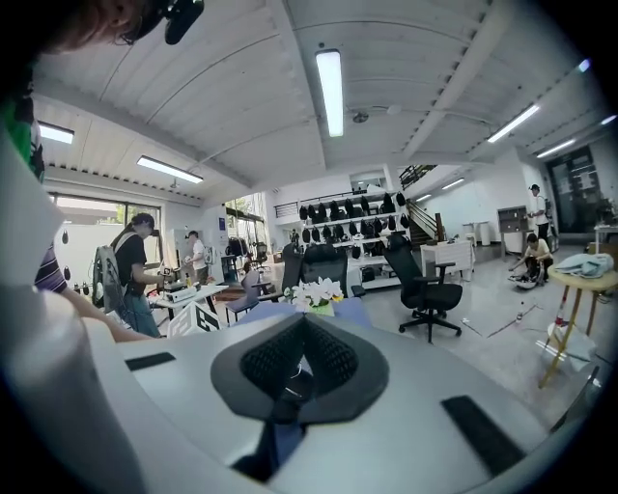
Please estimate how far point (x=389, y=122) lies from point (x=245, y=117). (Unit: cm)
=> 223 centimetres.
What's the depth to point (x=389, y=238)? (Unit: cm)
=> 151 centimetres.
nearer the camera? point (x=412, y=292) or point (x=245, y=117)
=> Point (x=412, y=292).
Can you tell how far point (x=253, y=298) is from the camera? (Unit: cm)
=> 196 centimetres.
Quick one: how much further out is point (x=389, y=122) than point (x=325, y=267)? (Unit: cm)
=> 34 centimetres.
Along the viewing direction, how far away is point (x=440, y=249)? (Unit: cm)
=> 198 centimetres.
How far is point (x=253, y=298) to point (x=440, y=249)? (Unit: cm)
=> 314 centimetres.
